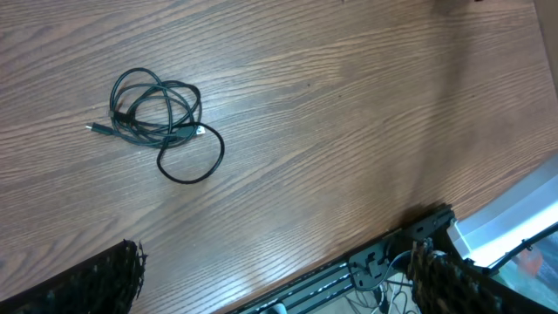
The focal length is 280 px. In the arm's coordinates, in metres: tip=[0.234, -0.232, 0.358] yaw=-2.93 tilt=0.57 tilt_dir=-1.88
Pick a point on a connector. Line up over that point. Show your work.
Connector: at (93, 126)
Spot straight below the gripper: (207, 183)
Error right in the picture ≈ -0.159 m
Error up in the picture ≈ 0.080 m
Picture right, in the arm's axes = (cos(yaw), sin(yaw)) = (cos(-2.93), sin(-2.93)) = (-0.978, -0.210)
Picture up, in the arm's axes = (-sin(yaw), cos(yaw)) = (0.210, -0.978)
Move = error right · picture right + error up · picture up = -0.159 · (-0.978, -0.210) + 0.080 · (0.210, -0.978) = (0.172, -0.045) m
Goal = tip + move = (0.234, -0.232) + (0.172, -0.045) = (0.406, -0.277) m
Distance to move = √(0.172² + (-0.045)²) = 0.178 m
Lined up before the move (within 0.02 m)? 0.178 ≥ 0.02, so no
